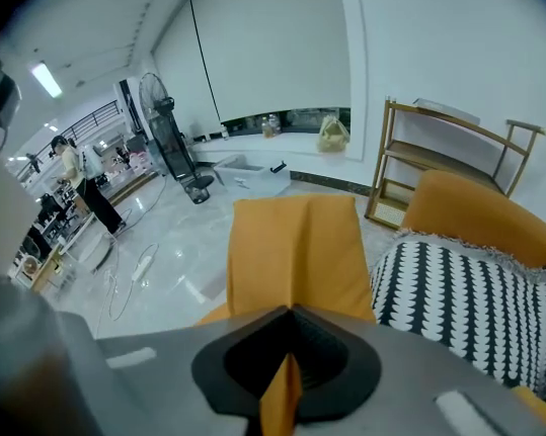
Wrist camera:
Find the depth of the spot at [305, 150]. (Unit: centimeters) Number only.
119.0
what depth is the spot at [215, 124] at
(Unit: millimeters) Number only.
2010
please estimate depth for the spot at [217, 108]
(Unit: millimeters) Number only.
1771
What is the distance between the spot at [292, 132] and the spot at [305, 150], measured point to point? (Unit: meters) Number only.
0.443
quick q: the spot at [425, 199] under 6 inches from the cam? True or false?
False
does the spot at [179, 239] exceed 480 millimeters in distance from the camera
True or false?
True
